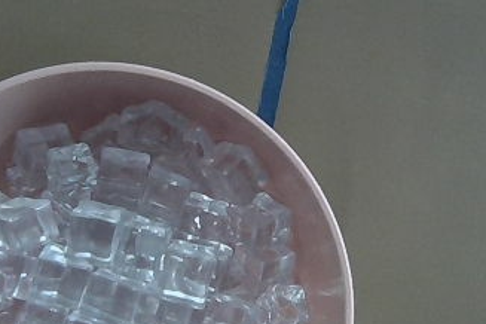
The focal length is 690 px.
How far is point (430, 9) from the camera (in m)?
0.36
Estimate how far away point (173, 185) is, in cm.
32.4
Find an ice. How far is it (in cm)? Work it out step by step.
Pixel: (124, 170)
Opposite edges: (115, 204), (127, 149)
Size in pixels = √((127 - 115)² + (204 - 149)²) = 56 px
True size ≈ 2.7 cm
Distance = focal length · true size / size in pixels = 690 · 2.7 / 56 = 33.3 cm
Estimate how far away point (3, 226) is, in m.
0.31
